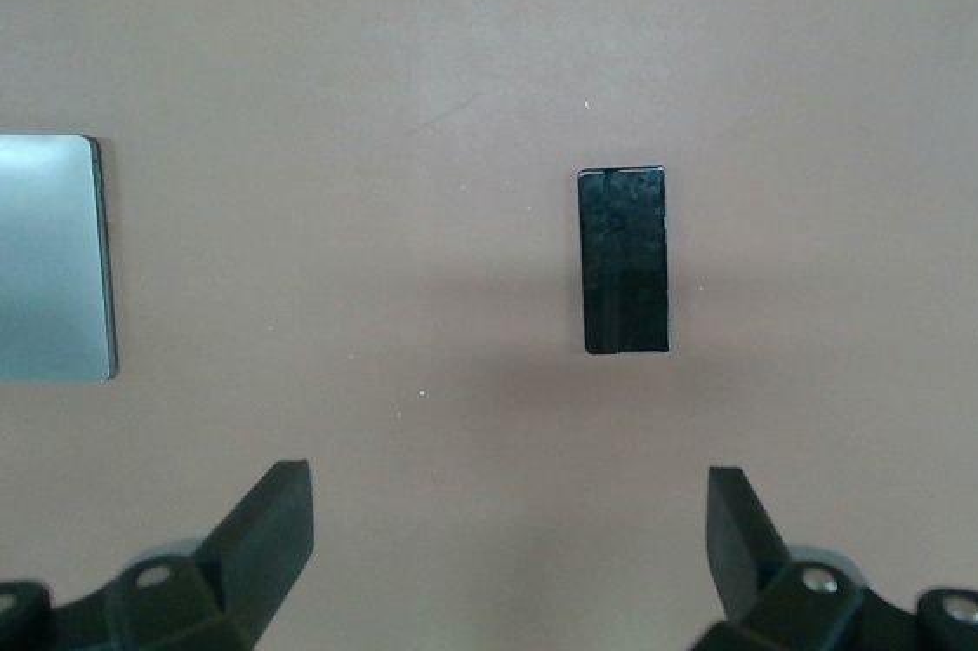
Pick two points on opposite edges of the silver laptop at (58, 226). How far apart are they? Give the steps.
Real size ≈ 21.1 cm
Edge pixels: (58, 136), (58, 379)
Size in the image = 379 - 136 = 243 px
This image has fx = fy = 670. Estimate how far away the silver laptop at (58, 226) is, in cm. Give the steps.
Distance from the camera = focal length · real size / size in the image = 670 · 21.1 / 243 = 58.2 cm
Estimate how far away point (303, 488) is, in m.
0.146
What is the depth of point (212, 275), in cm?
57.5
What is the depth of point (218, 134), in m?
0.559
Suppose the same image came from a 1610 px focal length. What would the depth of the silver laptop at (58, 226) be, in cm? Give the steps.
Distance from the camera = focal length · real size / size in the image = 1610 · 21.1 / 243 = 139.8 cm
